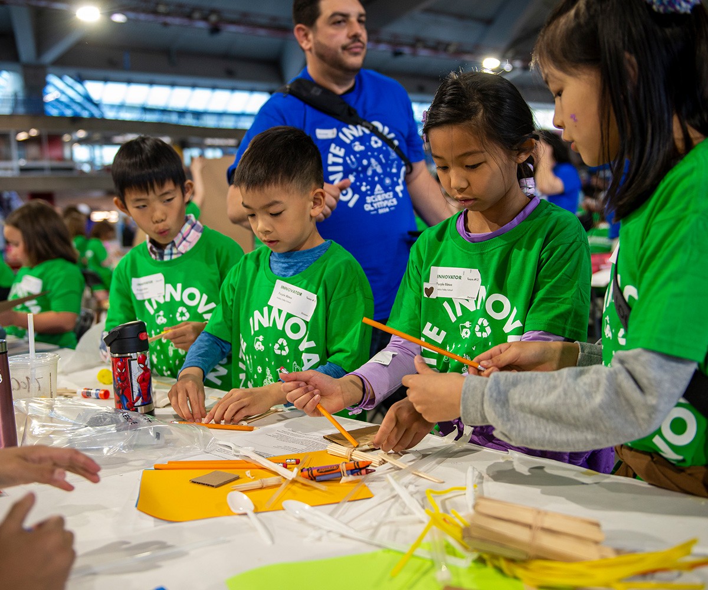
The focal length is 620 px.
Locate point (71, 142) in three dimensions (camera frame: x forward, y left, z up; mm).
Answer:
(17656, 8063, 4356)

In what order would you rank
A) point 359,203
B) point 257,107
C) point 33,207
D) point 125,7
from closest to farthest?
point 359,203 < point 33,207 < point 125,7 < point 257,107

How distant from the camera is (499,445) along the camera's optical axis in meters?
1.31

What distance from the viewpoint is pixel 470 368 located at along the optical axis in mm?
1242

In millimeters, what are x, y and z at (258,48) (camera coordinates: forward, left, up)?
(17328, 2687, 6921)

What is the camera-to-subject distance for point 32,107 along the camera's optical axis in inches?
562

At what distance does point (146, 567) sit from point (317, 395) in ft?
1.73

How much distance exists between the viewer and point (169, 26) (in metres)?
15.5

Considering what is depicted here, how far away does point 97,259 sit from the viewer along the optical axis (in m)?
7.78

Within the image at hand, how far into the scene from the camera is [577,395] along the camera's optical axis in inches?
32.8

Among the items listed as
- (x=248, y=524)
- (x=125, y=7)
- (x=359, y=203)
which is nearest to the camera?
(x=248, y=524)

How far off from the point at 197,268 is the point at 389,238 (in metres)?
0.64

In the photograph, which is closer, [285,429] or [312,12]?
[285,429]

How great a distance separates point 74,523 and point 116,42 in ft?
57.5

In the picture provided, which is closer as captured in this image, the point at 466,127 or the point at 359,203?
the point at 466,127

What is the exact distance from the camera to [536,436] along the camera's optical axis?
86cm

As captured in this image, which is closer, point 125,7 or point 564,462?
point 564,462

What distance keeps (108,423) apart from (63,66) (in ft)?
57.1

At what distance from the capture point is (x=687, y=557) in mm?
770

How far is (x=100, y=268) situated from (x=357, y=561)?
7.66m

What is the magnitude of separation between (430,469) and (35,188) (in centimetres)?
1561

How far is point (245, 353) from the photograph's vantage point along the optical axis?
1.76m

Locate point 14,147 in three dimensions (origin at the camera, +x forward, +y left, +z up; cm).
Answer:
(1642, 902, 393)
